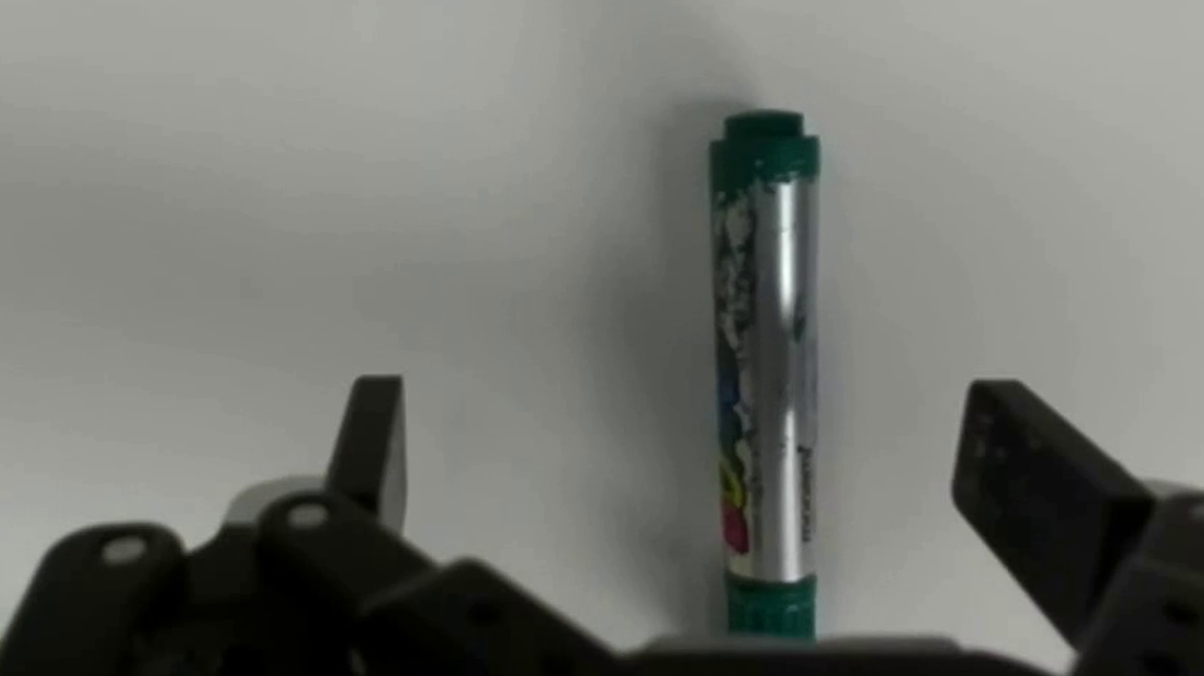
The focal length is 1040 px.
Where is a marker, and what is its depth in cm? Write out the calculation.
Pixel: (769, 374)
Edges: (716, 373), (817, 373)
Size in the image = 817 − 716 = 101 px
True size ≈ 1.8 cm
Distance from the camera = focal length × true size ÷ size in the image = 1040 × 1.8 ÷ 101 = 18.5 cm
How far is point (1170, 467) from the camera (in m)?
0.204
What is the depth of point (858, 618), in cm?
21.3
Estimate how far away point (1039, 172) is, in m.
0.197
